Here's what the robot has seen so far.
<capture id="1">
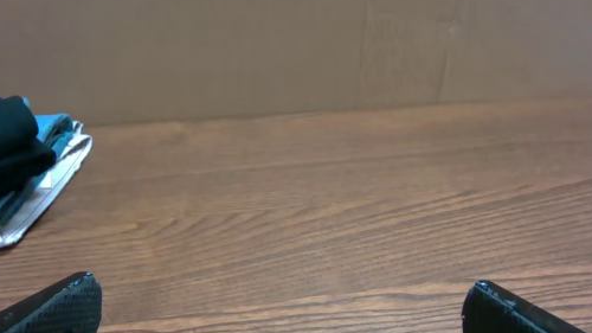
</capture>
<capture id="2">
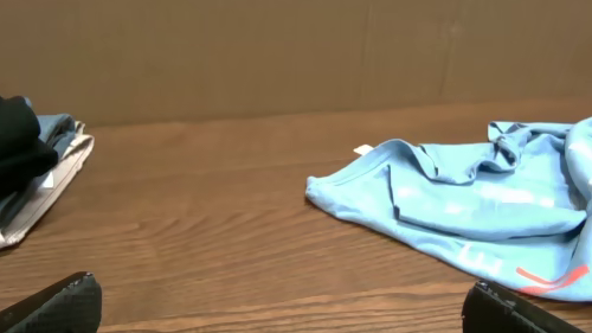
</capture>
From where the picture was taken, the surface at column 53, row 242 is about 35.9 cm away.
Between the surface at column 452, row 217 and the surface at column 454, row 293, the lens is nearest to the surface at column 454, row 293.
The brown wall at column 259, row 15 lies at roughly 54.1 cm from the camera.
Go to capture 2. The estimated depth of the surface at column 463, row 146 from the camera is 48.8 cm.
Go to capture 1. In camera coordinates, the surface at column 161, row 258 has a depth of 34.2 cm.
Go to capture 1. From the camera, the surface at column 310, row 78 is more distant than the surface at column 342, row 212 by 19.7 cm.
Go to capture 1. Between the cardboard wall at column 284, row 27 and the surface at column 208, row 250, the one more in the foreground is the surface at column 208, row 250.
